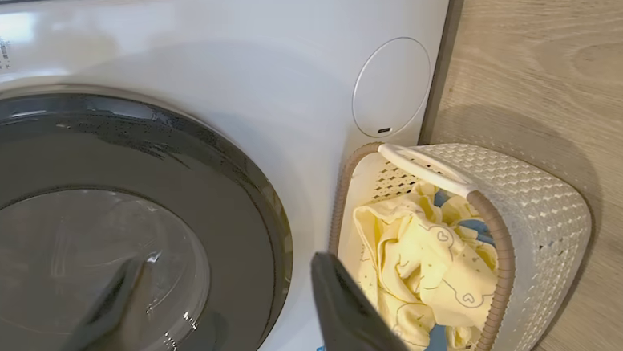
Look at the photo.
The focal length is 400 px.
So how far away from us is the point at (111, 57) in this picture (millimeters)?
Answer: 310 millimeters.
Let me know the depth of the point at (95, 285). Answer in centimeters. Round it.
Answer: 40 centimeters.
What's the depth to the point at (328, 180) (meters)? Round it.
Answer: 0.49 meters.
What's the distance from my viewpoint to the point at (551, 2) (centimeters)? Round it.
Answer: 42 centimeters.
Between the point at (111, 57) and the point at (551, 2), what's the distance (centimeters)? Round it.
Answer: 40 centimeters.
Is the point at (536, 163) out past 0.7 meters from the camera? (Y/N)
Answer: N.
